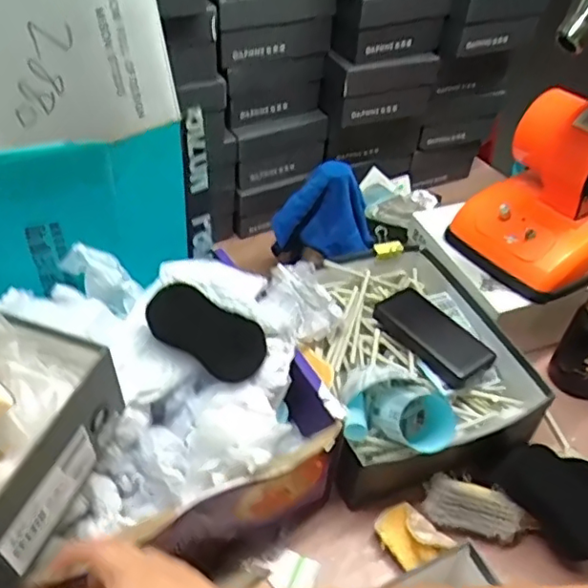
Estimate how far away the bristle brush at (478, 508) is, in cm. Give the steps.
Opposite edges: (425, 495), (536, 529)
Physical size across the line of sight ≈ 12.8 cm
Size in pixels = √((536 − 425)² + (529 − 495)²) = 116 px
Focal length ≈ 620 px
Depth = focal length × physical size ÷ size in pixels = 620 × 12.8 ÷ 116 = 68.4 cm
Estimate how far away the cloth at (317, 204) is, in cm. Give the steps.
Opposite edges: (271, 228), (369, 228)
Physical size across the line of sight ≈ 14.2 cm
Size in pixels = 369 − 271 = 98 px
Depth = focal length × physical size ÷ size in pixels = 620 × 14.2 ÷ 98 = 89.8 cm
